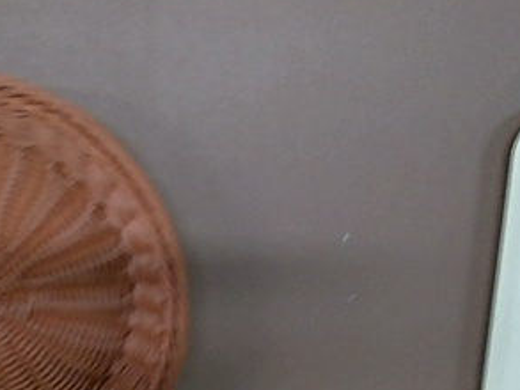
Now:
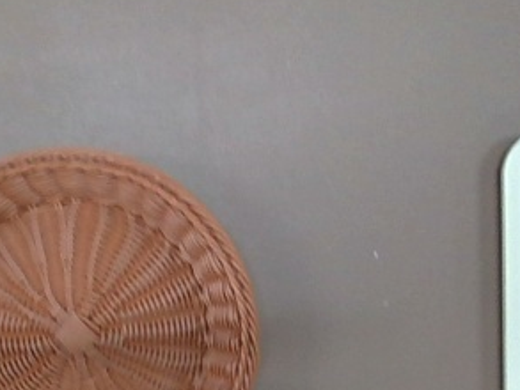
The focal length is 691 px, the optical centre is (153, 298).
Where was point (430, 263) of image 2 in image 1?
[410, 254]
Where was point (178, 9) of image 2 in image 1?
out of view
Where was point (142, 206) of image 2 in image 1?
[63, 153]
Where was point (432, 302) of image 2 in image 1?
[407, 301]
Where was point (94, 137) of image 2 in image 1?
[14, 60]
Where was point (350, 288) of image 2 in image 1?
[311, 274]
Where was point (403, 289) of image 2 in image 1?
[374, 283]
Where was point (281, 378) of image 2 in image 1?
[218, 373]
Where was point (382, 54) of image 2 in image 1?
out of view
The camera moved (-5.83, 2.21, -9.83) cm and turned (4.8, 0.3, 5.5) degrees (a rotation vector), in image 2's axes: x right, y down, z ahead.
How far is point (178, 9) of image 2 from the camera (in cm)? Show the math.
Same point in image 1: out of view, so can't triangulate
Depth ~ 54.6 cm
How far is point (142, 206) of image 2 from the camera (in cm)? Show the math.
Same point in image 1: (63, 153)
Lens distortion: small
Without the rotation = (63, 153) rotated by (-4.8, -0.3, -5.5) degrees = (50, 222)
Parallax in x = 50 - 142 = -92 px
Pixels from centre = 50 - 153 = -103 px
Depth = (focal length * move right - pixels from centre * move ahead) / parallax = (691 * (-5.83) - (-103) * (-9.83)) / (-92) = (-4028.53 - 1012.49) / (-92) = -5041.02 / (-92) = 54.8 cm
